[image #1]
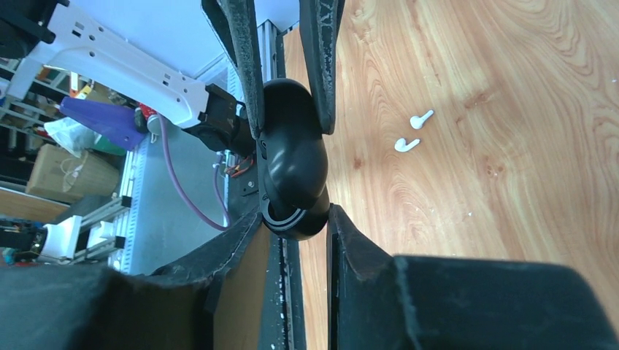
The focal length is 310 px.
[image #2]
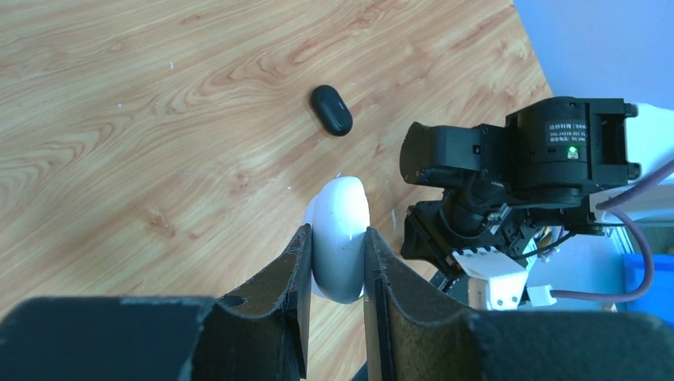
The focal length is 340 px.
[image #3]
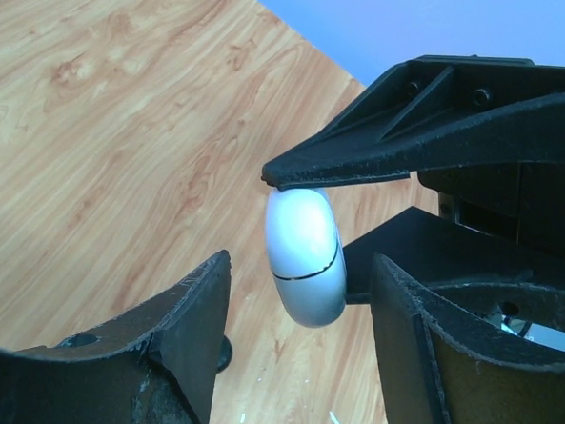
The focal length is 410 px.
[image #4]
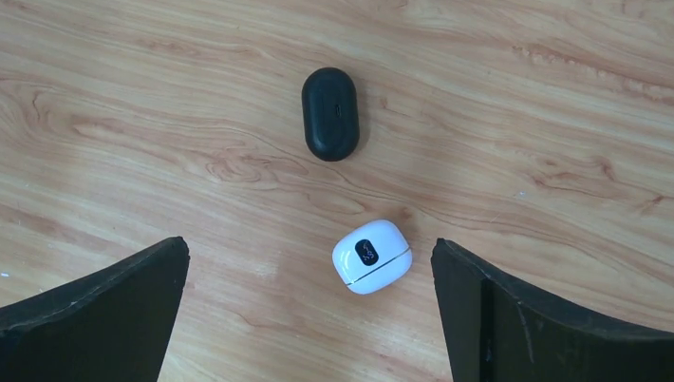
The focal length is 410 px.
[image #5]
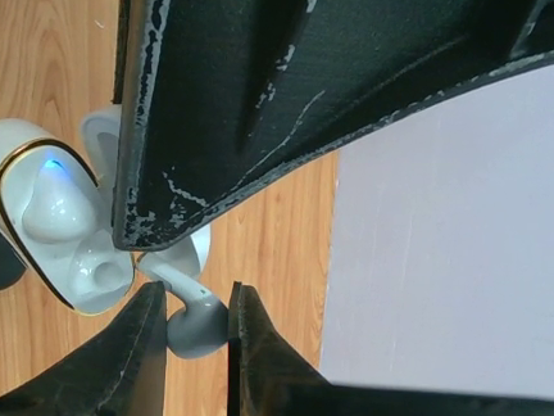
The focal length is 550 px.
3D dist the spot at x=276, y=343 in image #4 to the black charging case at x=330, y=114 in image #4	0.18 metres.
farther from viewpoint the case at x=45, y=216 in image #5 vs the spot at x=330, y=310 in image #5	The spot at x=330, y=310 in image #5.
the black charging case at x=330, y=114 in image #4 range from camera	0.29 metres.
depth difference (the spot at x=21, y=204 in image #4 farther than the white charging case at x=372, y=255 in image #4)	0.06 metres.
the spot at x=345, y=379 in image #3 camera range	0.45 metres.
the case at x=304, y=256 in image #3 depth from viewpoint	0.12 metres.
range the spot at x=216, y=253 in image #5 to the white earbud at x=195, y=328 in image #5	0.36 metres.
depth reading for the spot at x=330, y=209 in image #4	0.31 metres.
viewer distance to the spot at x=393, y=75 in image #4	0.31 metres.
